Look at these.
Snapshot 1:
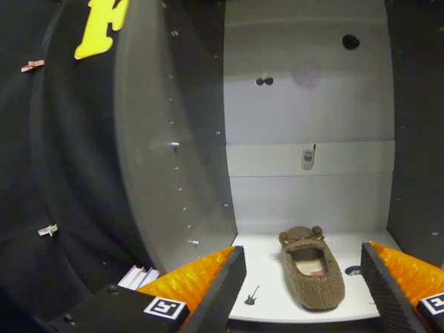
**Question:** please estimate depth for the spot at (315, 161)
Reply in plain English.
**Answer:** Roughly 459 millimeters.

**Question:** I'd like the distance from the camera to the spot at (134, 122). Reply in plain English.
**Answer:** That's 233 millimeters.

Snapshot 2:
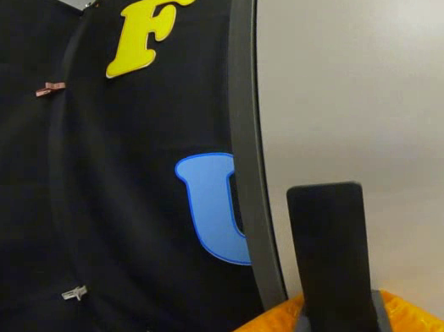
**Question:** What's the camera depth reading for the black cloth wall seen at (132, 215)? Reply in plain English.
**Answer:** Looks like 688 millimeters.

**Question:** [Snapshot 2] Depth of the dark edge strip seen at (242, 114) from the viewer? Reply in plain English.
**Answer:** Somewhere near 152 millimeters.

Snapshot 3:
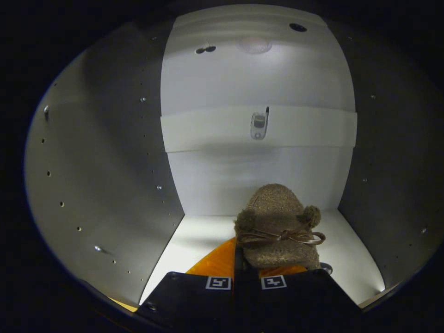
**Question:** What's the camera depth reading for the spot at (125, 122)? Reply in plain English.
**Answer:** Its depth is about 173 millimeters.

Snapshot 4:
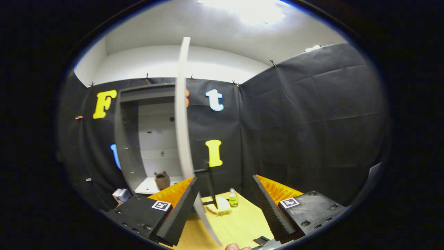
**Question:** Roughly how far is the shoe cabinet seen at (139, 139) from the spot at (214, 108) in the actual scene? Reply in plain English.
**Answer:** I get 748 millimeters.

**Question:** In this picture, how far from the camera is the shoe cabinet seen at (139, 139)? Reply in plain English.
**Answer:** Its depth is about 632 millimeters.

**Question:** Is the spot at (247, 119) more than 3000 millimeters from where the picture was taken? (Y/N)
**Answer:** N.

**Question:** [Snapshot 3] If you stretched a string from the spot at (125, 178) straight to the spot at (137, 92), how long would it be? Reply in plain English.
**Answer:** My estimate is 149 millimeters.

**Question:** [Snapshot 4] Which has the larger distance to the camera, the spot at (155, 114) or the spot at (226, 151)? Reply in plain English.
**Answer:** The spot at (226, 151) is the more distant one.

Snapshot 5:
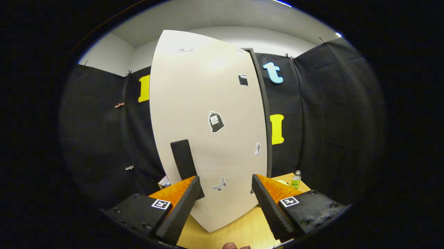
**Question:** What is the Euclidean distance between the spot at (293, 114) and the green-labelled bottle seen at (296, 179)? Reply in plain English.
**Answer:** Straight line: 647 millimeters.

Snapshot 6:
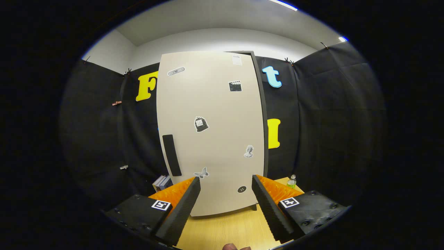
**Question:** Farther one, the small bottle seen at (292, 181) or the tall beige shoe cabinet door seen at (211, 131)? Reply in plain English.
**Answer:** Probably the small bottle.

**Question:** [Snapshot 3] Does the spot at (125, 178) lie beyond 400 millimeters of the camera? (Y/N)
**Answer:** N.

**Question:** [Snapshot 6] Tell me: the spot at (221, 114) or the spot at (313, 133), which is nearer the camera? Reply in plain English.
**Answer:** The closer one is the spot at (221, 114).

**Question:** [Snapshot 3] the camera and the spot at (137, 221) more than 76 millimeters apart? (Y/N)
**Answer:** Y.

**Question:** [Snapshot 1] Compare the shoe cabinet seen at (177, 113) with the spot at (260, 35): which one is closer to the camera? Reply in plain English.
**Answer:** The shoe cabinet seen at (177, 113) is closest.

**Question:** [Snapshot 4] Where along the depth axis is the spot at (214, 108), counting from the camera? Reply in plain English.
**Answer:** About 1088 millimeters.

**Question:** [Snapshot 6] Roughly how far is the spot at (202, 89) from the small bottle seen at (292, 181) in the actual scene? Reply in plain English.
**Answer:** Straight line: 728 millimeters.

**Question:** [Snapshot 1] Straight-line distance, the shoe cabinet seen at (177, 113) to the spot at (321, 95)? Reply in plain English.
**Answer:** Around 281 millimeters.

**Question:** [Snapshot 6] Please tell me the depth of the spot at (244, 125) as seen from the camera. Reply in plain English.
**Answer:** Looks like 376 millimeters.

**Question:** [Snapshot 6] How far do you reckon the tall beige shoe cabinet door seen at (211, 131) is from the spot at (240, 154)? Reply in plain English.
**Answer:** 134 millimeters or so.

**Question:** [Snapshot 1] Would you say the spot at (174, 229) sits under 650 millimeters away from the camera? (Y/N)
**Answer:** Y.

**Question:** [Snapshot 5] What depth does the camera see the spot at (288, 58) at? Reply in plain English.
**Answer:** Depth: 809 millimeters.

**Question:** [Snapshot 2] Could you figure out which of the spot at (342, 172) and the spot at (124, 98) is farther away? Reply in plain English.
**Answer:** The spot at (124, 98) is more distant.

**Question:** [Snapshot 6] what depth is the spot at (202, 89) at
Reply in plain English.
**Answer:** The spot at (202, 89) sits about 328 millimeters away.

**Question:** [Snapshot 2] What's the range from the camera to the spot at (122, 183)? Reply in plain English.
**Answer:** Close to 701 millimeters.

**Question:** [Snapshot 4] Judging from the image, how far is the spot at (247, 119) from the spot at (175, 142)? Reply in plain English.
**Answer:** I get 705 millimeters.

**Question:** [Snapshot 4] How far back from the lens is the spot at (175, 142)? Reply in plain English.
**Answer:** The camera is 734 millimeters from the spot at (175, 142).

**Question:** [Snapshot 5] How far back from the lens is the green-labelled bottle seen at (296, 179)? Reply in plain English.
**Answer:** It's about 522 millimeters away.

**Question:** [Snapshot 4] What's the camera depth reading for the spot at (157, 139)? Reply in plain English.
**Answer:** 686 millimeters or so.

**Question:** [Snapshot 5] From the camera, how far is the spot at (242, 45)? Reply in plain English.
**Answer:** Its depth is about 821 millimeters.

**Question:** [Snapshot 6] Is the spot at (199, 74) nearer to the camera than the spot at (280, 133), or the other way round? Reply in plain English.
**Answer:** The spot at (199, 74).

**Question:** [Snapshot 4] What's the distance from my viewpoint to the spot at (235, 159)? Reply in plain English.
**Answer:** Looks like 1119 millimeters.

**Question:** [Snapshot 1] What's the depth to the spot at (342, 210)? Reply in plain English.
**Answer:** Around 463 millimeters.

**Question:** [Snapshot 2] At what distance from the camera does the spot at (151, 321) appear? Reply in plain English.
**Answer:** Estimated at 681 millimeters.

